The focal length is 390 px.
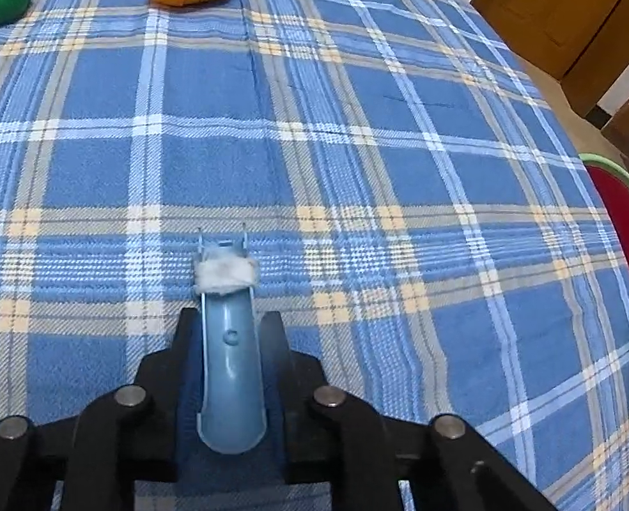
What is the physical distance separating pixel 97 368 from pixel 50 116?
115 millimetres

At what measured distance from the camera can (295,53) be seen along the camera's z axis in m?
0.21

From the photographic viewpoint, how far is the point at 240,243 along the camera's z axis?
0.463 feet

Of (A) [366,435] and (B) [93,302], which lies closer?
(A) [366,435]

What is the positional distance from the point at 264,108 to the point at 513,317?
0.521ft

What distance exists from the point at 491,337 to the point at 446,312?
1.12 inches

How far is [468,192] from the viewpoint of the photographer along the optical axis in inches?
7.92

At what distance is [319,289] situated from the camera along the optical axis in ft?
0.48

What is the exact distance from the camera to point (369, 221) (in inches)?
6.66

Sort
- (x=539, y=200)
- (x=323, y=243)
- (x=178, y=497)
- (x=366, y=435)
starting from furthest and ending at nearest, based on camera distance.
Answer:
(x=539, y=200) → (x=323, y=243) → (x=178, y=497) → (x=366, y=435)

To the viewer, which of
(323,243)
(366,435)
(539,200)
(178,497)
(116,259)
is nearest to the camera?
(366,435)

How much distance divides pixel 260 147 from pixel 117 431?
13.3 centimetres

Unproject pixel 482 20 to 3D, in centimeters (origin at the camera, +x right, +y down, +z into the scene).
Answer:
(20.5, -25.3, 35.9)

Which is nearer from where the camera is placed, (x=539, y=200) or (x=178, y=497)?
(x=178, y=497)

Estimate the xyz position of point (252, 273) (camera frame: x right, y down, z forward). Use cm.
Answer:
(-1.9, 0.6, 12.3)

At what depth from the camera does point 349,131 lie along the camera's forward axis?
0.19m

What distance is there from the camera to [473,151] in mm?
221

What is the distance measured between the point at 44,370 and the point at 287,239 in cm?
10.0

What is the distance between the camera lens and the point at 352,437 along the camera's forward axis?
0.07 m

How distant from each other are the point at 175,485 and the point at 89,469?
6.0cm

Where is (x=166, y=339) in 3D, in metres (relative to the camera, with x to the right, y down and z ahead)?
(-0.047, 0.028, 0.120)

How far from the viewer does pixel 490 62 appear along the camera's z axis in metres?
0.30
